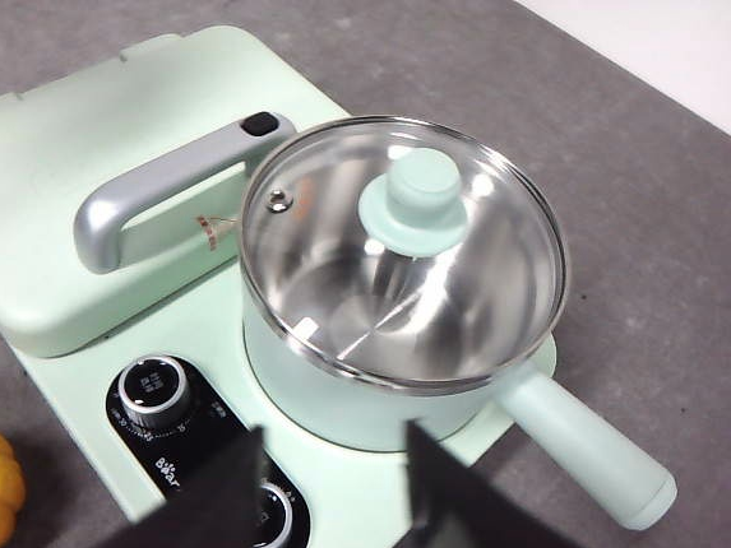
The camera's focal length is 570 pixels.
After rotating the image 360 degrees, is the lid located at (406, 249) on the right or left of the chrome handle located at (158, 185)?
=> right
If you cropped inward from the right edge of this photo, which would be cut off first, the chrome handle located at (158, 185) or the lid located at (406, 249)?
=> the lid
